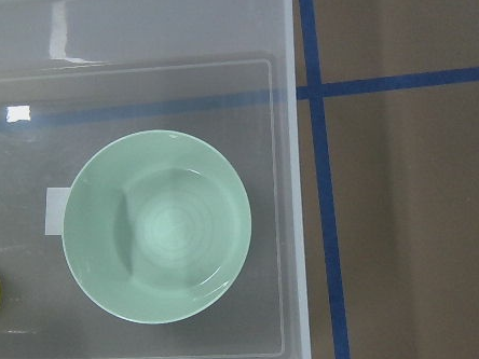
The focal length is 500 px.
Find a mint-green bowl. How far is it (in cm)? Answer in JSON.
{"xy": [155, 236], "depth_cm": 35.2}
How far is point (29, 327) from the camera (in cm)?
35.4
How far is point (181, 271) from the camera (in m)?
0.348
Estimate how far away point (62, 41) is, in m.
0.337
